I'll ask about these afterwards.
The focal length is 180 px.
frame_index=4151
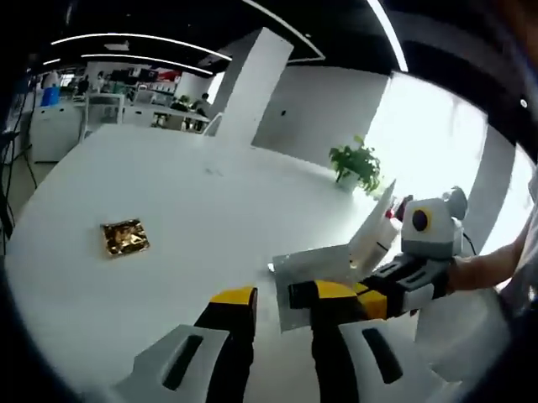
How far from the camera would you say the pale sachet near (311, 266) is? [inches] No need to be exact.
5 inches

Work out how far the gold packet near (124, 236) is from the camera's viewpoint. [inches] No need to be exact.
6 inches

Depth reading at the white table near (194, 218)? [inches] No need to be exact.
10 inches

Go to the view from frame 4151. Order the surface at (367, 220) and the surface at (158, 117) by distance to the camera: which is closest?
the surface at (367, 220)

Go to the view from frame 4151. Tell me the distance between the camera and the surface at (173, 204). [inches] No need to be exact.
11 inches

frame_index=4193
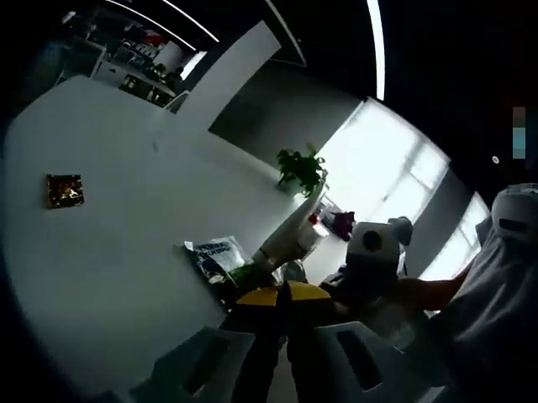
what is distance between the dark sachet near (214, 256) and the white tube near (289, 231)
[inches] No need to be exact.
5 inches

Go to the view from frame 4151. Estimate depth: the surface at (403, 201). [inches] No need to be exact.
40 inches

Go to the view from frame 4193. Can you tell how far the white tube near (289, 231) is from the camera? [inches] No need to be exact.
11 inches

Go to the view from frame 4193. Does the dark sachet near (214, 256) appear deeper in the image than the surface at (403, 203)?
nope

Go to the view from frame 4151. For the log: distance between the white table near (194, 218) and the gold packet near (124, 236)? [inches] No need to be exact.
5 inches

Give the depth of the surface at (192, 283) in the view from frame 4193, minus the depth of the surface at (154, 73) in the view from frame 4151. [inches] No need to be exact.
-109 inches

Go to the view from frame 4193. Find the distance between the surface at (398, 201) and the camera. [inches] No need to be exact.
83 inches

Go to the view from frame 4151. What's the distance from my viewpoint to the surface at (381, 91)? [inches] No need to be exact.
78 inches

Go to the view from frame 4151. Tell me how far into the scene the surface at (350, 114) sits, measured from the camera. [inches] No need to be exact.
94 inches

